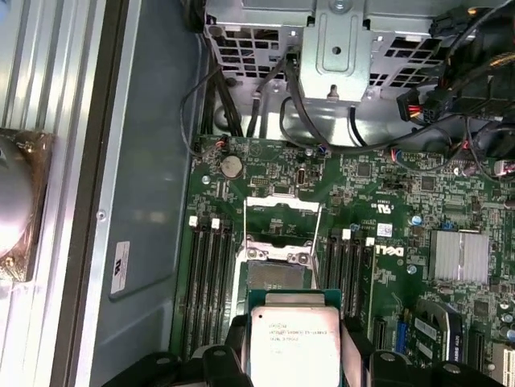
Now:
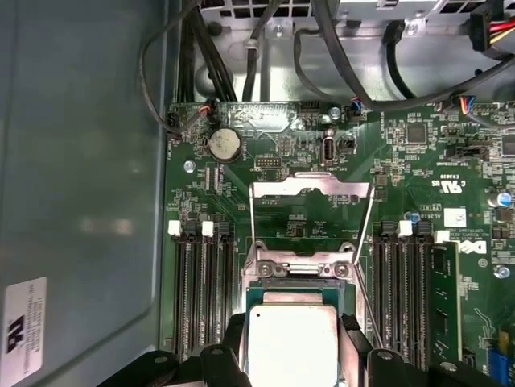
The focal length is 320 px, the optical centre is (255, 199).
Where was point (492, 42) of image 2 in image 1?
[411, 116]
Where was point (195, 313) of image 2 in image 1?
[202, 280]
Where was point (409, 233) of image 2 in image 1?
[349, 237]
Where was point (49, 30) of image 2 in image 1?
[143, 112]
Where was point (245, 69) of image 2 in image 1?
[250, 112]
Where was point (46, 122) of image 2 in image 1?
[137, 160]
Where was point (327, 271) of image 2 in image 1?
[293, 259]
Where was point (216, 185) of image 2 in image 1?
[223, 194]
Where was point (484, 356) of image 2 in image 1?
[395, 325]
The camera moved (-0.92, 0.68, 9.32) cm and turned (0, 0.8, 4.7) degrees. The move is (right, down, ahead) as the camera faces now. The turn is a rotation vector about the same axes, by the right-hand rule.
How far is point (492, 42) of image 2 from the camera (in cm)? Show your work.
In image 1: (411, 116)
Lens distortion: small
Corrected for the turn = (411, 116) rotated by (0, -0.8, -4.7) degrees = (398, 104)
Disparity in x = 398 - 492 = -94 px
Pixels from centre = 398 - 255 = 143 px
Depth = (focal length · move right - pixels from centre · move ahead) / disparity = (320 · (-0.92) - 143 · 9.32) / (-94) = (-294.4 - 1332.76) / (-94) = -1627.16 / (-94) = 17.3 cm
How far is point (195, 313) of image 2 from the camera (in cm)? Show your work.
In image 1: (202, 280)
Lens distortion: small
Corrected for the turn = (202, 280) rotated by (0, -0.8, -4.7) degrees = (204, 284)
Disparity in y = 284 - 313 = -29 px
Pixels from centre = 284 - 199 = 85 px
Depth = (focal length · move down - pixels from centre · move ahead) / disparity = (320 · 0.68 - 85 · 9.32) / (-29) = (217.6 - 792.2) / (-29) = -574.6 / (-29) = 19.8 cm
